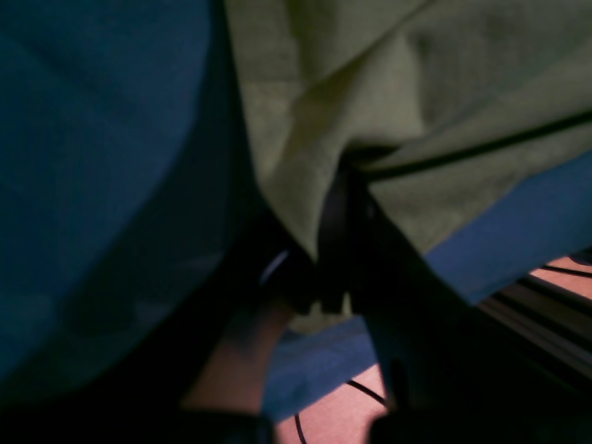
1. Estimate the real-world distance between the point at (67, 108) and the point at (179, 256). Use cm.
Straight line: 5.6 centimetres.
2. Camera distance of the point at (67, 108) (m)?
That's 0.110 metres.
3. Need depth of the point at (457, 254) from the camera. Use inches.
Maybe 5.5 inches.
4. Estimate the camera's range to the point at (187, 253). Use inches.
I'd say 4.9 inches.
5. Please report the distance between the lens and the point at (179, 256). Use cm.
Close to 12.3 centimetres.
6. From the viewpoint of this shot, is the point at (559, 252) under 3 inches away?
No.
